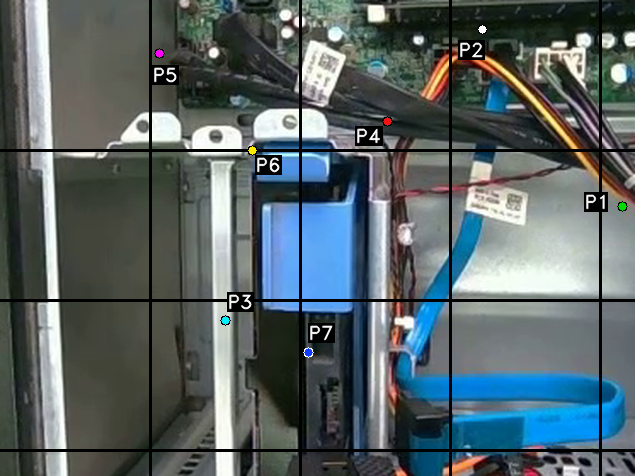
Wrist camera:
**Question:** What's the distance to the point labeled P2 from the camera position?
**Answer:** 27.8 centimetres.

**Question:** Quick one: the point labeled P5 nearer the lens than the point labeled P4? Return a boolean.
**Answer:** False

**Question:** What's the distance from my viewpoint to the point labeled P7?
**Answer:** 17.0 centimetres.

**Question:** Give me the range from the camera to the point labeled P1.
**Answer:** 30.2 centimetres.

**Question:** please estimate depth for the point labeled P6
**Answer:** 16.0 centimetres.

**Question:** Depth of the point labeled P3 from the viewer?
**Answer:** 16.9 centimetres.

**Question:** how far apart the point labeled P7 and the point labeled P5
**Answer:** 16.6 centimetres.

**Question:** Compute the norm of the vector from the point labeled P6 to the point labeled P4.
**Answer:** 8.6 centimetres.

